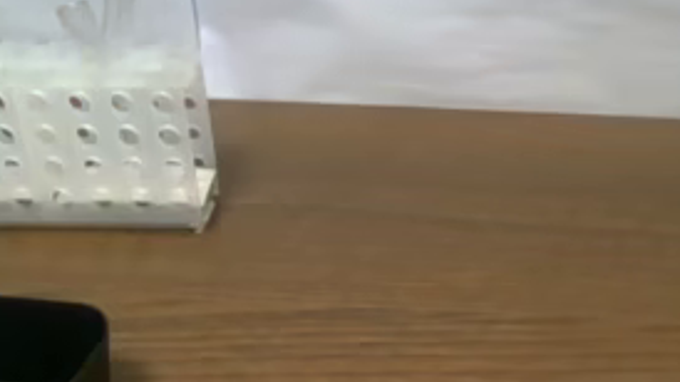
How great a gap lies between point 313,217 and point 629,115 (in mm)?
275

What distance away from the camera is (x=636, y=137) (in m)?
0.575

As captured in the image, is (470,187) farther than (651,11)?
No

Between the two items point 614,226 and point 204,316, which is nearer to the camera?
point 204,316

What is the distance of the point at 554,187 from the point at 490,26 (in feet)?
0.481

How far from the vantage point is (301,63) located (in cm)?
63.6

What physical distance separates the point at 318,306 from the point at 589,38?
31.2 cm

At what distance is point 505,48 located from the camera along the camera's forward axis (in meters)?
0.604

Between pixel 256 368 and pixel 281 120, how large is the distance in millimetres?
281

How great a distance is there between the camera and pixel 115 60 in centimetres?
47.8

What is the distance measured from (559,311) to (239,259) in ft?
0.578

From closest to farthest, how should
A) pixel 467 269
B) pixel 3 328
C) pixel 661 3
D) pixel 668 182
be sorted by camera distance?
pixel 3 328, pixel 467 269, pixel 668 182, pixel 661 3

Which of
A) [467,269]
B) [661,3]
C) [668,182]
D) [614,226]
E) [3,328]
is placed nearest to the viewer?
[3,328]

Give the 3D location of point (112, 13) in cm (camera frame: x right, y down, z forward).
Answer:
(-16.5, -13.0, 64.0)

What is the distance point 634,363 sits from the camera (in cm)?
36.3

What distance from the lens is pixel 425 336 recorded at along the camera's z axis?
0.387 m

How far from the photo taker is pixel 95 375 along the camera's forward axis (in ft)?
1.056

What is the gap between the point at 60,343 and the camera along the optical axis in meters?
0.352

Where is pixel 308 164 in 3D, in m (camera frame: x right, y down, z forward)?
(-0.019, -0.017, 0.554)

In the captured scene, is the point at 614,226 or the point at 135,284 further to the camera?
the point at 614,226

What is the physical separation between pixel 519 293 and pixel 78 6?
40.4 cm

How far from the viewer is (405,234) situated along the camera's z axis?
472 mm

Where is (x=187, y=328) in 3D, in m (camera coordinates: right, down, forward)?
(-0.073, 0.068, 0.403)
